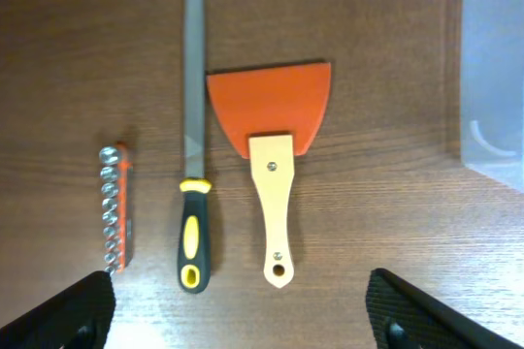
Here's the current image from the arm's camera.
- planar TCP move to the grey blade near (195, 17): 4 centimeters left; 8 centimeters up
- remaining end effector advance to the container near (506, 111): 16 centimeters
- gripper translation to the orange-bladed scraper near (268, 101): 2 centimeters right; 2 centimeters up; 18 centimeters forward
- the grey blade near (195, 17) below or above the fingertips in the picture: above
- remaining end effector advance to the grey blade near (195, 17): 21 centimeters
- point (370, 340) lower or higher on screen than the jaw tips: lower
